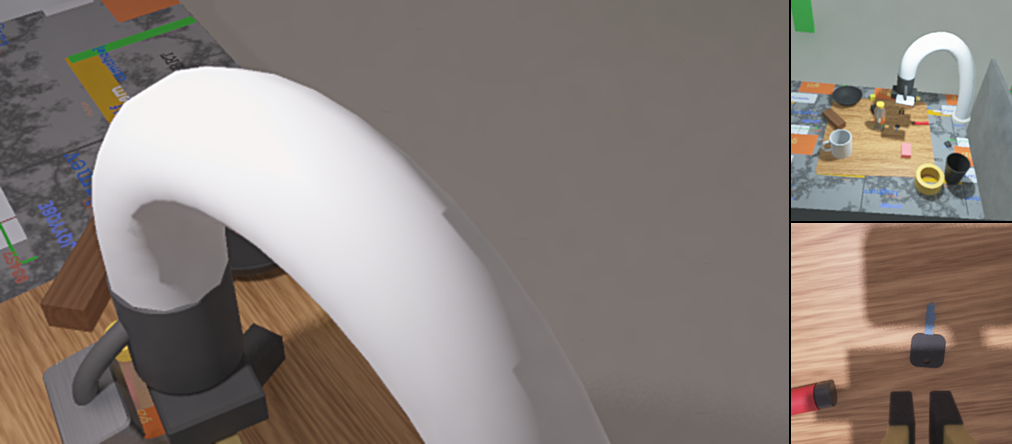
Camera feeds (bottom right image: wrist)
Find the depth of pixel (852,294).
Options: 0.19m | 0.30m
0.19m
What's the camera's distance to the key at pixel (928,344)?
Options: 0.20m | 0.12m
0.20m
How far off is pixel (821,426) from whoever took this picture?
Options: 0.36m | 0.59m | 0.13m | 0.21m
0.21m
